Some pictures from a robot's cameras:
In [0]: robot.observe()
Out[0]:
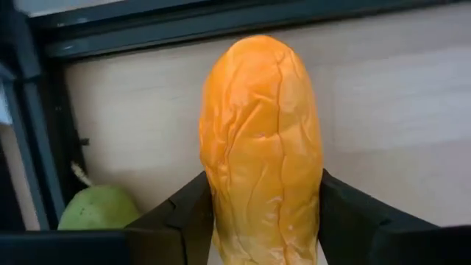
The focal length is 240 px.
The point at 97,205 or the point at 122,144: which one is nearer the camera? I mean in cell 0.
the point at 97,205
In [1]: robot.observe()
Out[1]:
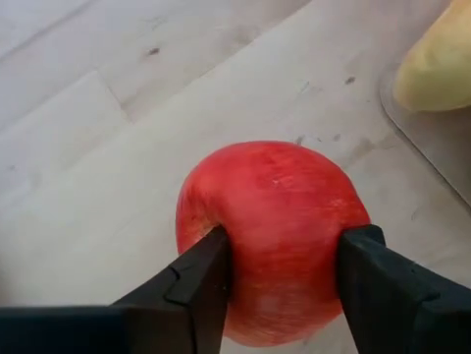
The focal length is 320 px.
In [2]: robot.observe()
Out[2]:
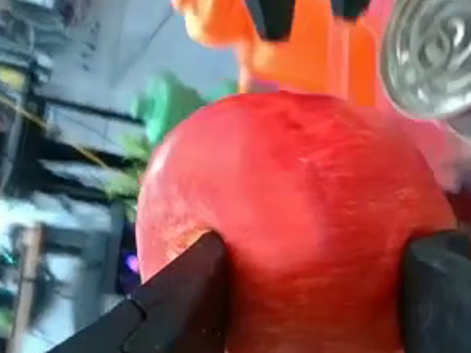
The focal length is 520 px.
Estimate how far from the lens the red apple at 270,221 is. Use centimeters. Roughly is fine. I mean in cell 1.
10 cm
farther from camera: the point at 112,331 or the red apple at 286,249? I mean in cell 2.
the red apple at 286,249
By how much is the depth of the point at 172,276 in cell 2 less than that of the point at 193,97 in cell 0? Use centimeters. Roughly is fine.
5 cm
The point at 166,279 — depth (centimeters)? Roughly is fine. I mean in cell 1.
7 cm
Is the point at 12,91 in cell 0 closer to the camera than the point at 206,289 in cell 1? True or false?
false
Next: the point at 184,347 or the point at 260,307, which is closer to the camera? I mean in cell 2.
the point at 184,347
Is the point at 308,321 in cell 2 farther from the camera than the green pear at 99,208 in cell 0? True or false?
false
